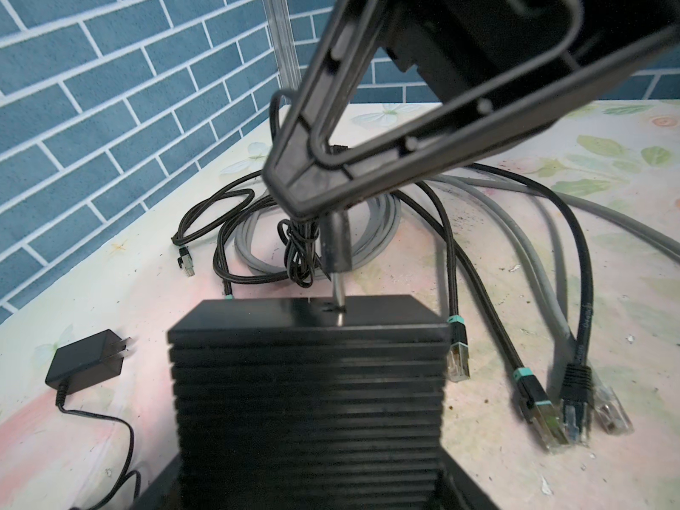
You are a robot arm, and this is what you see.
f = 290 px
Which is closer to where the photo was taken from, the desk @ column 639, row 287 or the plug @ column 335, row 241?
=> plug
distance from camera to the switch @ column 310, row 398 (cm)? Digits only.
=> 6.2
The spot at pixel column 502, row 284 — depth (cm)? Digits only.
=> 24.9
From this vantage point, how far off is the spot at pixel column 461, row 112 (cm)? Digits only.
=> 6.8
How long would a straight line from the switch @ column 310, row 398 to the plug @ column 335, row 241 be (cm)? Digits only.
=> 3.6
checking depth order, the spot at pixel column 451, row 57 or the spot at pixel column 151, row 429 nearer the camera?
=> spot at pixel column 451, row 57
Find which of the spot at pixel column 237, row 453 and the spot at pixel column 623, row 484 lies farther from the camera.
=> spot at pixel column 623, row 484
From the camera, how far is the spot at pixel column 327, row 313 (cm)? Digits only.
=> 6.8
